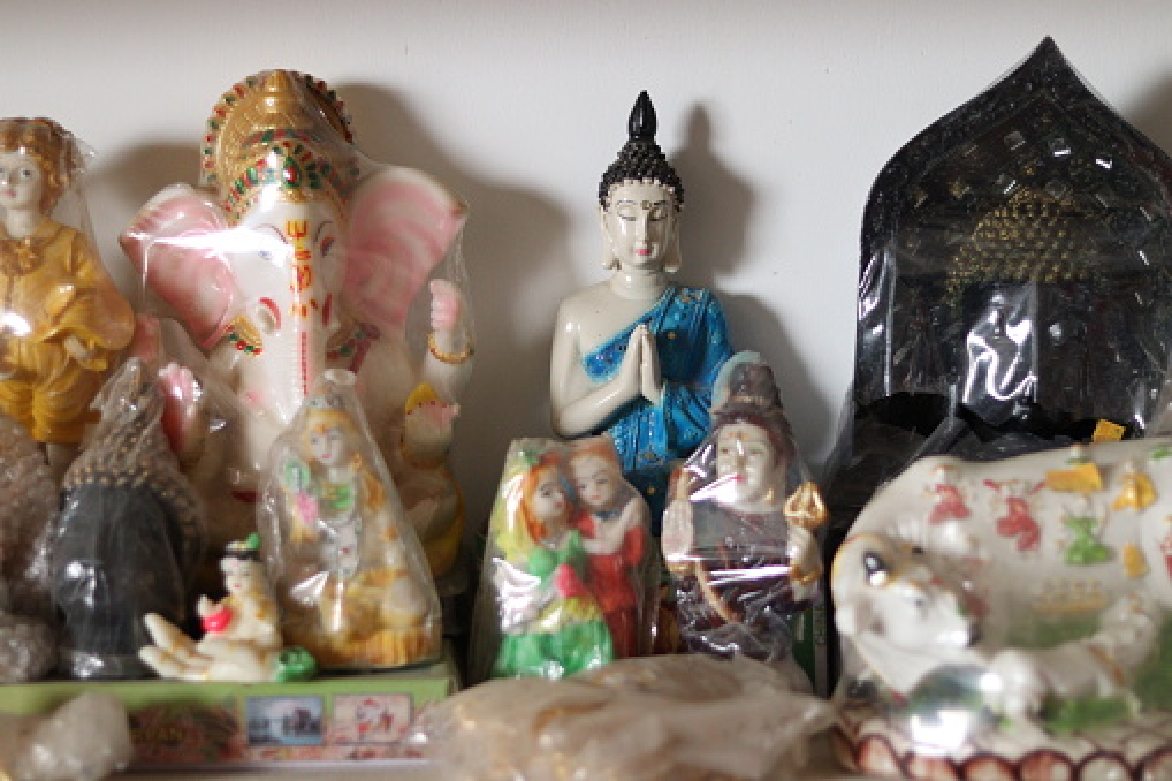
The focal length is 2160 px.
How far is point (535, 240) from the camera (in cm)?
108.8
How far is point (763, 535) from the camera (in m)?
0.945
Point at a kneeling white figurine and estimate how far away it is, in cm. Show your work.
Position in the image: (231, 632)
Edges: (150, 666), (277, 611)
Apparent span = √((277 − 150)² + (666 − 611)²) = 138 px
Actual span ≈ 5.8 cm
Depth = focal length × actual span ÷ apparent span = 2160 × 5.8 ÷ 138 = 90.8 cm
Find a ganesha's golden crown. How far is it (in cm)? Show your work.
Position in the image: (279, 143)
Edges: (203, 153), (351, 134)
Apparent span = √((351 − 203)² + (153 − 134)²) = 149 px
Actual span ≈ 7.0 cm
Depth = focal length × actual span ÷ apparent span = 2160 × 7.0 ÷ 149 = 101.5 cm
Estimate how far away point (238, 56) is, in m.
1.076
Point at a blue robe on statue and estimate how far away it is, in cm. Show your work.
Position in the image: (682, 388)
Edges: (655, 533), (691, 289)
Apparent span = √((691 − 655)² + (533 − 289)²) = 247 px
Actual span ≈ 11.9 cm
Depth = focal length × actual span ÷ apparent span = 2160 × 11.9 ÷ 247 = 104.1 cm
